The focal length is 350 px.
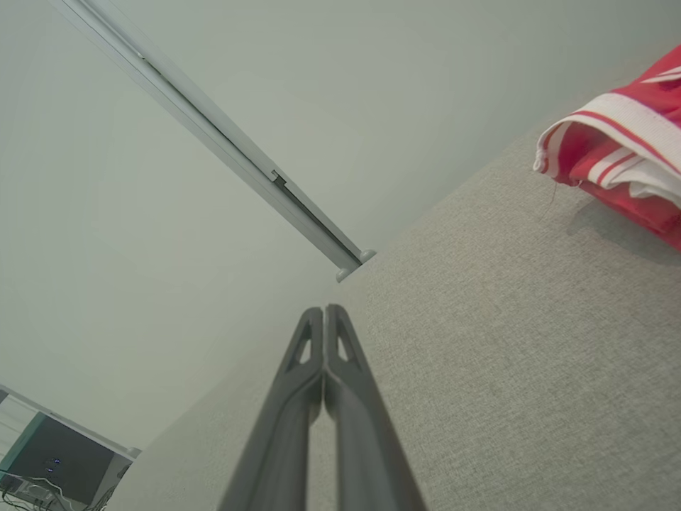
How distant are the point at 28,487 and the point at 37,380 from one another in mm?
1084

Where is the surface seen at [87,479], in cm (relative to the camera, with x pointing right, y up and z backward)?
(-133.2, -117.7, -163.0)

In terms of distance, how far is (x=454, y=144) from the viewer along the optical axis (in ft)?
2.334

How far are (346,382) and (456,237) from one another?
302 millimetres

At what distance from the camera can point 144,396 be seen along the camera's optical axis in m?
0.981

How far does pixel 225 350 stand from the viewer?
91.9 centimetres

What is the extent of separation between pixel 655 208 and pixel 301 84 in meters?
0.598

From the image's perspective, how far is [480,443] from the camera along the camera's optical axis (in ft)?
0.625

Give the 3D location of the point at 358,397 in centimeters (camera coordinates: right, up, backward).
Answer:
(0.4, -2.9, -7.0)

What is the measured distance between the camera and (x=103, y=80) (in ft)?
2.093

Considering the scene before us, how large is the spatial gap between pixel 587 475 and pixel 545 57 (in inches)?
27.98

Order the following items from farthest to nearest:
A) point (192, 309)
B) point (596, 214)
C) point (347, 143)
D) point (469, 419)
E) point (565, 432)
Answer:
point (192, 309)
point (347, 143)
point (596, 214)
point (469, 419)
point (565, 432)

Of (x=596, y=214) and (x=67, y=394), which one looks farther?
(x=67, y=394)

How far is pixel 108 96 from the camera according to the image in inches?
25.55

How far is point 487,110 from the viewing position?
2.249 ft

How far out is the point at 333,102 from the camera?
2.198ft

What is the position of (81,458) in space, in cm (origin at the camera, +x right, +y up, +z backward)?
(-139.3, -108.8, -167.7)

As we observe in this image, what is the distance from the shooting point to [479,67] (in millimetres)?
653

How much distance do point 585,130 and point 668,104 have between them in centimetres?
4.1

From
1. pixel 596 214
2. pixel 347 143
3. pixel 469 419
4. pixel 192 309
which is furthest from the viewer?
pixel 192 309

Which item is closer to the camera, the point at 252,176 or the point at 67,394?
the point at 252,176

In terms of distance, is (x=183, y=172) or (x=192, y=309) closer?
(x=183, y=172)

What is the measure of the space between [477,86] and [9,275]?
3.700ft
